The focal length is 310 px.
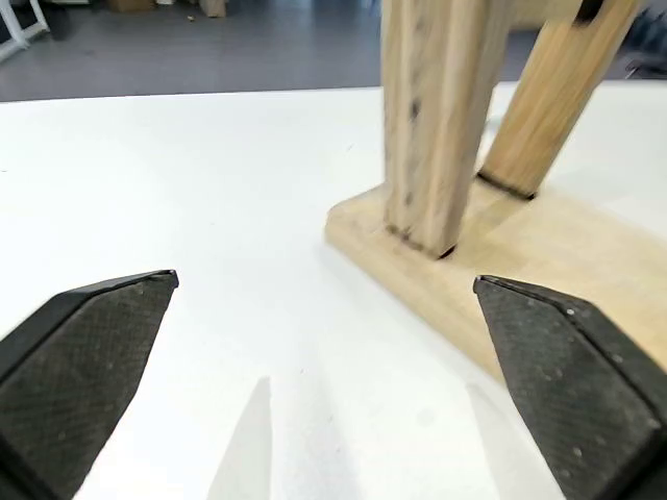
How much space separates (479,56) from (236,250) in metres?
0.152

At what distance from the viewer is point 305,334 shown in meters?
0.156

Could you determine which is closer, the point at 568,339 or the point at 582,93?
the point at 568,339

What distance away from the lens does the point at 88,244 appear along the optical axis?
0.193 meters

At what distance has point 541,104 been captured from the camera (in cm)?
18.3

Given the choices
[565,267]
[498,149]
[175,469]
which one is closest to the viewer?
[175,469]

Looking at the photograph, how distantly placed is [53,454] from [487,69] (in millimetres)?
156

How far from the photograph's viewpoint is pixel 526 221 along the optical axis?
19.4 cm

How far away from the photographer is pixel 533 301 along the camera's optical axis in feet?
0.236

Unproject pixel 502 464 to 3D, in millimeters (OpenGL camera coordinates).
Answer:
(64, -75, -120)

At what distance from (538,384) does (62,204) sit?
0.930ft

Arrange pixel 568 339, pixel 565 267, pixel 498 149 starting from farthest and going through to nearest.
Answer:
1. pixel 498 149
2. pixel 565 267
3. pixel 568 339

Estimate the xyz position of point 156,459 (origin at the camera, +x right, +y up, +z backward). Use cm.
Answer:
(-6.7, -7.3, -12.0)

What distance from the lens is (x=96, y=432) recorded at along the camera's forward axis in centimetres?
6.3

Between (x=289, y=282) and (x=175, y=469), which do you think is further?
(x=289, y=282)

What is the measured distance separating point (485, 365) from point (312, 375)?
0.260 feet

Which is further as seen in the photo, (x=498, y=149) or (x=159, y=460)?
(x=498, y=149)

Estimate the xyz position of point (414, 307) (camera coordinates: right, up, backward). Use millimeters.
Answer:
(42, -21, -165)

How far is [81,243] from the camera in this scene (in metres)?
0.193

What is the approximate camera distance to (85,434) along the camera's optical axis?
0.061 metres

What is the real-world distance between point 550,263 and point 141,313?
173 mm

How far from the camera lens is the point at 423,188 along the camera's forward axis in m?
0.148

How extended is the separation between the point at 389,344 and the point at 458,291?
0.042 m
